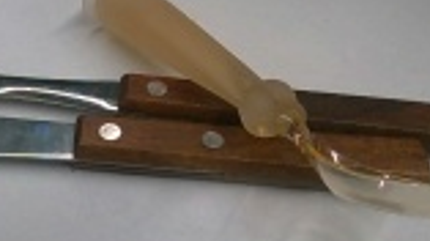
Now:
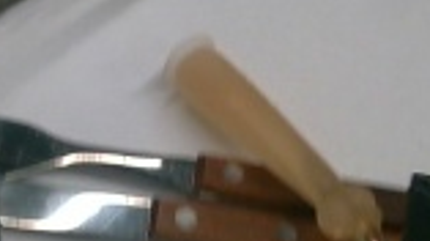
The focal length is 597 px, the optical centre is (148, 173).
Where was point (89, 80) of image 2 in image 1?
[10, 21]
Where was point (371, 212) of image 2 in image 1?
[293, 106]
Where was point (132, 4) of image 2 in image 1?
out of view
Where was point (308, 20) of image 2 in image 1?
out of view
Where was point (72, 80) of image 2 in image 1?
out of view
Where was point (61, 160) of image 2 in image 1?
out of view
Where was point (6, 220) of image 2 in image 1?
out of view
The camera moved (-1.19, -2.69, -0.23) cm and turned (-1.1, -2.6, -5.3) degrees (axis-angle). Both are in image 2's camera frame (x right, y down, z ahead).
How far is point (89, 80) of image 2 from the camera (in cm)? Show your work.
In image 1: (10, 21)
Lens distortion: small
Without the rotation = (10, 21) rotated by (1.1, 2.6, 5.3) degrees = (53, -1)
Shift in y = -1 - 80 = -81 px
Pixels from centre = -1 - 173 = -174 px
Depth = (focal length * move down - pixels from centre * move ahead) / shift = (597 * (-2.69) - (-174) * (-0.23)) / (-81) = (-1605.93 - 40.02) / (-81) = -1645.95 / (-81) = 20.3 cm
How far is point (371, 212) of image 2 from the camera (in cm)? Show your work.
In image 1: (293, 106)
Lens distortion: small
Without the rotation = (293, 106) rotated by (1.1, 2.6, 5.3) degrees = (329, 109)
Shift in y = 109 - 212 = -103 px
Pixels from centre = 109 - 173 = -64 px
Depth = (focal length * move down - pixels from centre * move ahead) / shift = (597 * (-2.69) - (-64) * (-0.23)) / (-103) = (-1605.93 - 14.72) / (-103) = -1620.65 / (-103) = 15.7 cm
